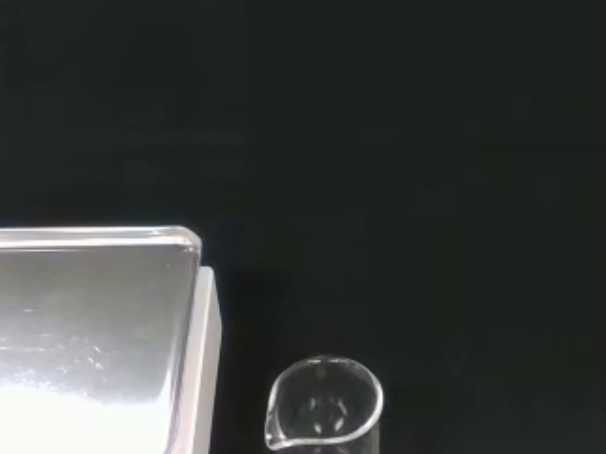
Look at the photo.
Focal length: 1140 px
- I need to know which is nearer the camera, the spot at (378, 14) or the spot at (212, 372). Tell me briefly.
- The nearer one is the spot at (212, 372).
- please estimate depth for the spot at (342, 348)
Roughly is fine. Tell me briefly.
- The depth is 66 cm.
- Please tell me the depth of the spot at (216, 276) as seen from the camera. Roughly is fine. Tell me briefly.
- Looks like 71 cm.
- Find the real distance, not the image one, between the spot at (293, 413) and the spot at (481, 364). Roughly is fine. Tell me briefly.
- It comes to 14 cm.
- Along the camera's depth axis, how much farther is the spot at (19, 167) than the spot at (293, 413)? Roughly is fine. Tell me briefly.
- The spot at (19, 167) sits 24 cm further back.
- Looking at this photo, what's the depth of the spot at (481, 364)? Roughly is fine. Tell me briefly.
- Its depth is about 65 cm.
